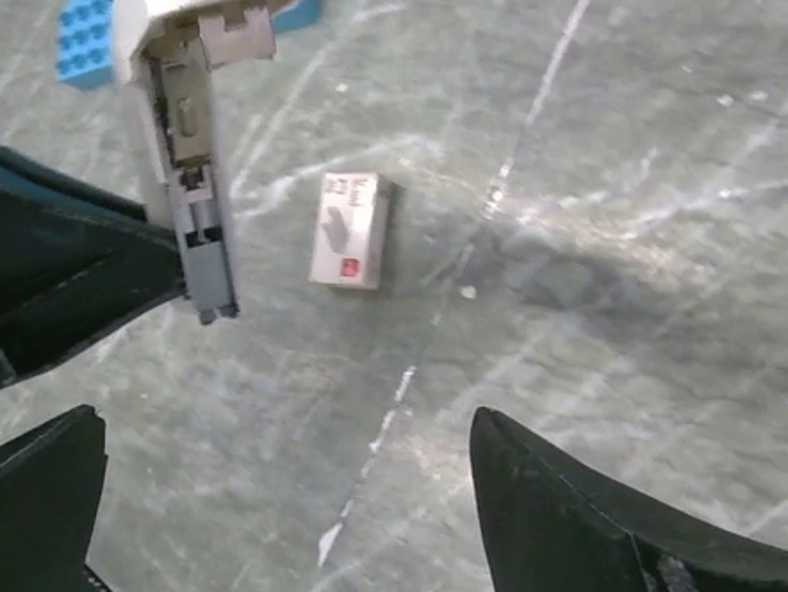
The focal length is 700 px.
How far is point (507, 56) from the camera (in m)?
0.31
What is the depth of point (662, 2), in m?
0.28
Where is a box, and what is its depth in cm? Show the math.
Position in the image: (355, 198)
Edges: (343, 288), (359, 173)
Size in the image = sqrt((359 - 343)**2 + (288 - 173)**2) = 116 px
Physical size ~ 5.5 cm
Distance from the camera = focal length * physical size / size in the image = 700 * 5.5 / 116 = 33.2 cm
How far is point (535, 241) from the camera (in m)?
0.30
